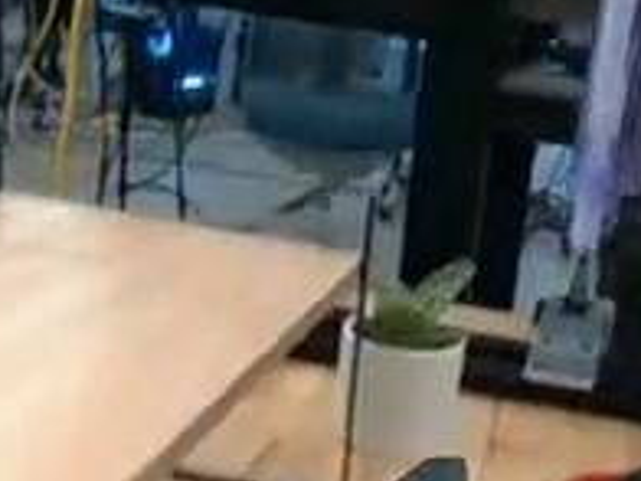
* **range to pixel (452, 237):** 41.9 in.
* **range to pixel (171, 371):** 15.5 in.
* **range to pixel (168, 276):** 19.4 in.
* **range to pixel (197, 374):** 15.6 in.
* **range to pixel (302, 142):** 121.1 in.
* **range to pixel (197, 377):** 15.5 in.
